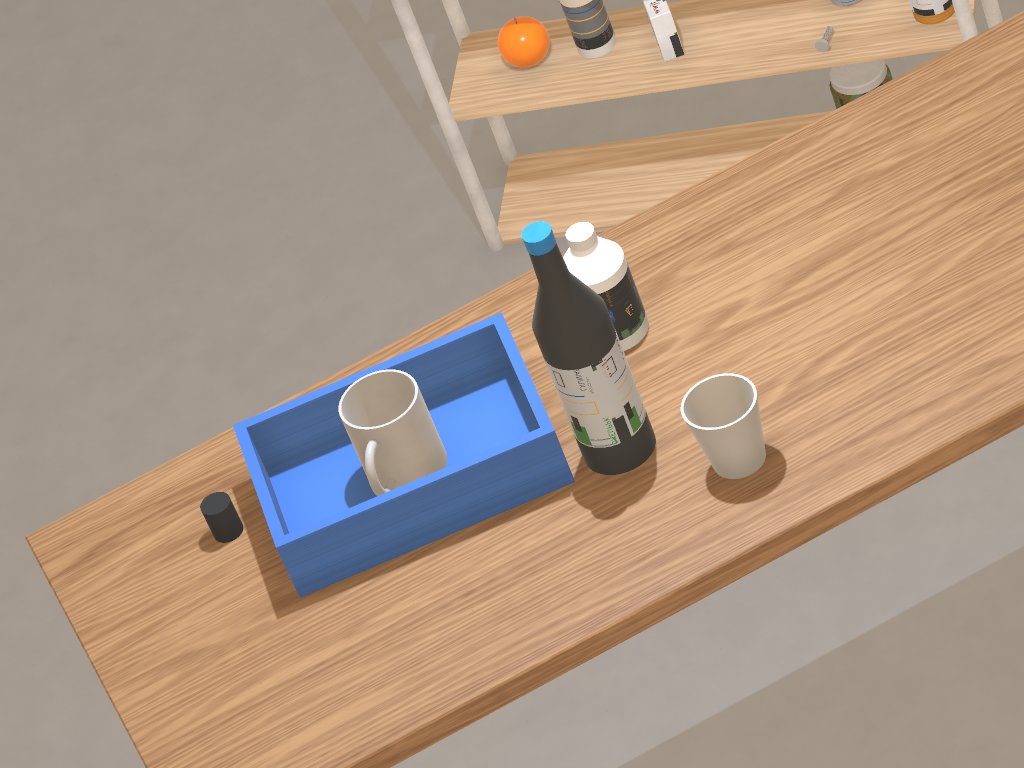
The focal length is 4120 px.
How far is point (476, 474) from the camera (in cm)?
409.7
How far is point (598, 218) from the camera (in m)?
5.676
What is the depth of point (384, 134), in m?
5.962
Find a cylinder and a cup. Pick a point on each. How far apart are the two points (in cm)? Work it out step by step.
Cylinder: at (221, 517), depth ≈ 420.0 cm
Cup: at (726, 423), depth ≈ 409.7 cm
Offset across the image ≈ 51.9 cm
Depth offset = 420.0 − 409.7 = 10.3 cm
Straight-line distance = √(offset across the image² + depth offset²) = √(51.9² + 10.3²) = 52.9 cm
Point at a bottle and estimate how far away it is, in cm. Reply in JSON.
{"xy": [607, 280], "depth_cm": 419.4}
